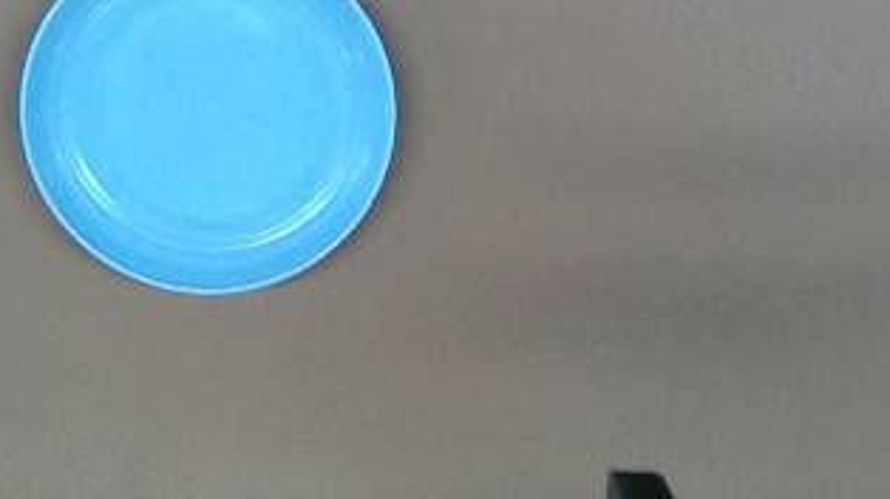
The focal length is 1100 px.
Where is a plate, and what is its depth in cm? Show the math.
Location: (205, 89)
Endpoints: (21, 111), (395, 111)
Apparent size = 395 - 21 = 374 px
Real size ~ 19.9 cm
Distance = focal length * real size / apparent size = 1100 * 19.9 / 374 = 58.5 cm
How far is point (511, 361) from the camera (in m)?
0.624
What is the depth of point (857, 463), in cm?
63.8
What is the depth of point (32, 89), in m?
0.580
